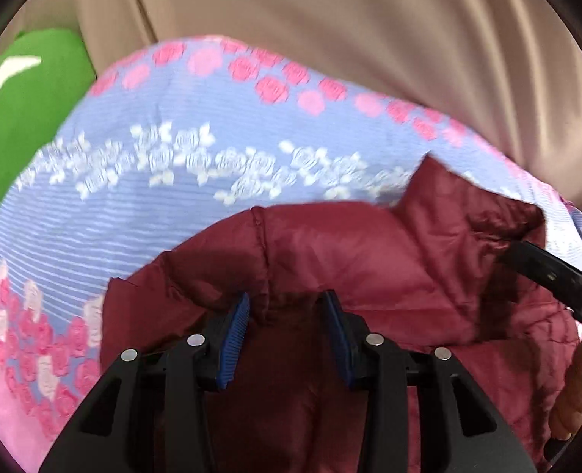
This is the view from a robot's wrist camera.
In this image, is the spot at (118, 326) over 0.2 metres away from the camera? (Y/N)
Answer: N.
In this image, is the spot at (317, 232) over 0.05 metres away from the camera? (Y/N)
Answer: Y.
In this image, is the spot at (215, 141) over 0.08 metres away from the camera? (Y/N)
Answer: Y.
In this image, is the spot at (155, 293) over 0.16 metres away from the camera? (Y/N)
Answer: N.
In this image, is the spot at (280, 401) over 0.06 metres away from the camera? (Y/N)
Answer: Y.
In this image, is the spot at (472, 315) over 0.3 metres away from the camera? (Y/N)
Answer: N.
